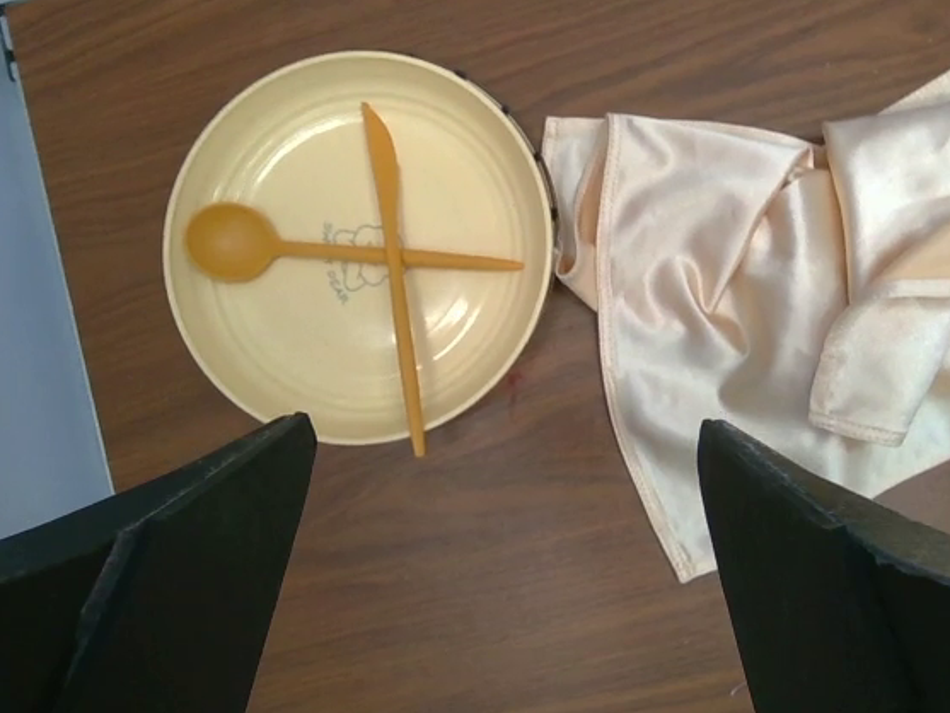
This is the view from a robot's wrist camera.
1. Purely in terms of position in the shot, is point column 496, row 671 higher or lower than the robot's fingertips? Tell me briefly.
In the shot, point column 496, row 671 appears lower than the robot's fingertips.
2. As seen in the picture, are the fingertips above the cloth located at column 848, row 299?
No.
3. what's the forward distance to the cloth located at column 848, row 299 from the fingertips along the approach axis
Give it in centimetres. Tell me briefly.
Approx. 14.0 centimeters.
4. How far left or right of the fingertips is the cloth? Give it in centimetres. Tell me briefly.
Probably 15.9 centimeters to the right.
